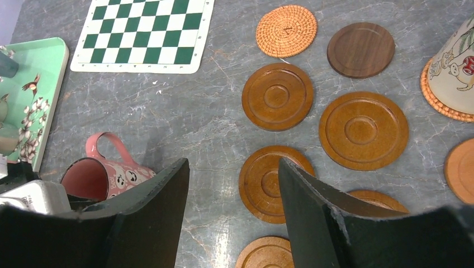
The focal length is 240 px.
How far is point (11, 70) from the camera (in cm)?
59.0
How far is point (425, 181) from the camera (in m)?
0.295
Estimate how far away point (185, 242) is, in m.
0.371
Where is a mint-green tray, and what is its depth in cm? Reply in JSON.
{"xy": [42, 55], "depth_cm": 58.8}
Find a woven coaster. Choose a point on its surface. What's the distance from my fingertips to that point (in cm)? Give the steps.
Where the fingertips would meet: at (233, 162), depth ≈ 14.9 cm
Woven coaster: at (287, 27), depth ≈ 39.7 cm
Ahead = object depth - fingertip depth = 39.7 - 14.9 = 24.8 cm
Right of the fingertips ≈ 8.6 cm
Down from the fingertips ≈ -19.5 cm
Distance = √(ahead² + right² + down²) = √(24.8² + 8.6² + (-19.5)²) = 32.7 cm
